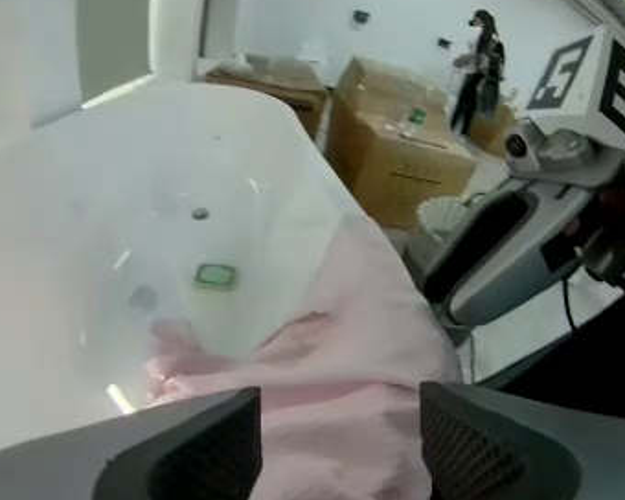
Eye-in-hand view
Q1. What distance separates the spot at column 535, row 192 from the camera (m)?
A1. About 0.136 m

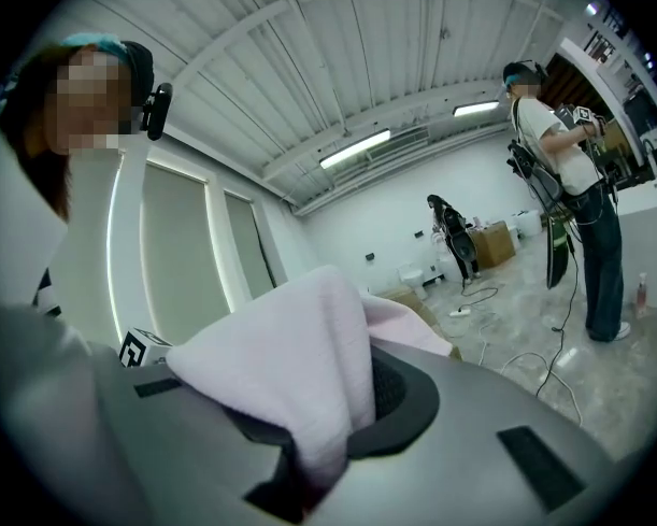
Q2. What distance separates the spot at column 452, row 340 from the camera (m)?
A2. About 1.120 m

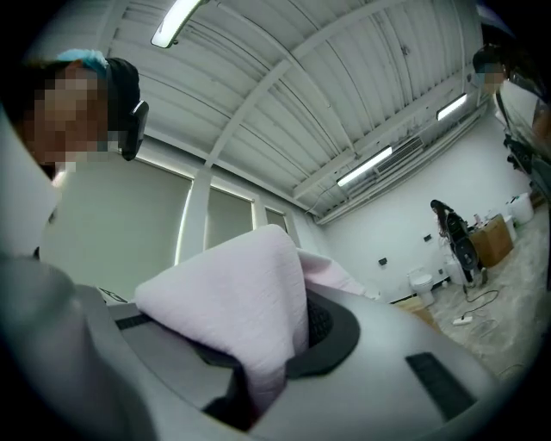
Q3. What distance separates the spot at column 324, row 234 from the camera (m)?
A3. About 3.490 m

